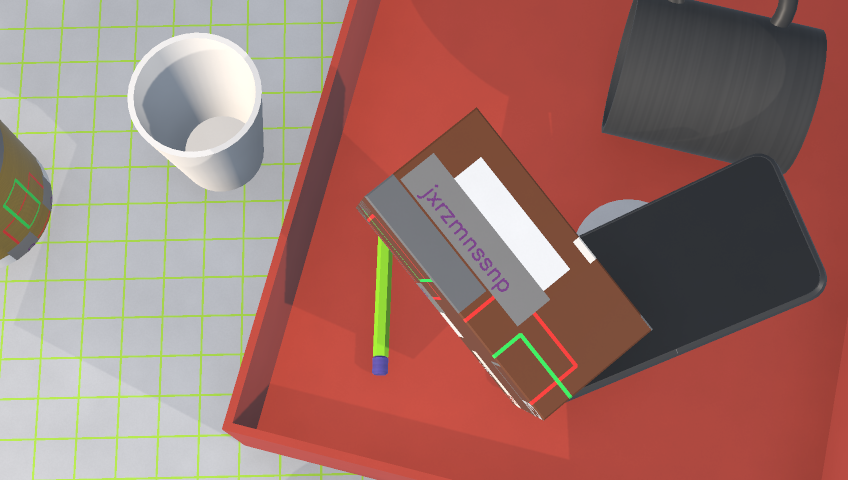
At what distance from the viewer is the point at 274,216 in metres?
0.661

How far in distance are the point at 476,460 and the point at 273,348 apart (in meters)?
0.121

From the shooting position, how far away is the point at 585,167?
665mm

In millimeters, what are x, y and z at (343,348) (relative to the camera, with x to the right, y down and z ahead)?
(-43, 58, 638)

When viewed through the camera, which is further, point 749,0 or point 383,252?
point 749,0

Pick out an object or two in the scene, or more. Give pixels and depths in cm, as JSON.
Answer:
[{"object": "box", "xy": [503, 266], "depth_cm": 52.3}, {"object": "phone", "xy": [708, 261], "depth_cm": 58.5}]

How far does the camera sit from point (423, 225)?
520mm

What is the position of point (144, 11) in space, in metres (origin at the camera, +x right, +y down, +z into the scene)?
(-0.163, -0.133, 0.694)

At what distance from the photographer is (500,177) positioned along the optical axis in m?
0.524

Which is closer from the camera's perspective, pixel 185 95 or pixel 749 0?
pixel 185 95

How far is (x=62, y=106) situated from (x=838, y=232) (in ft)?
1.444

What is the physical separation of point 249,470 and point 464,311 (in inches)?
6.89

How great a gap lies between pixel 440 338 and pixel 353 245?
70mm

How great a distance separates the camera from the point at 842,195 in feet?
2.169

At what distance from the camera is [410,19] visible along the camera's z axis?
2.262ft

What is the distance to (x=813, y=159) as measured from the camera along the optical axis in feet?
2.188

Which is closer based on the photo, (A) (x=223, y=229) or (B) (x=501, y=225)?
(B) (x=501, y=225)

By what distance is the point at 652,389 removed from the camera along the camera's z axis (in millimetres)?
632
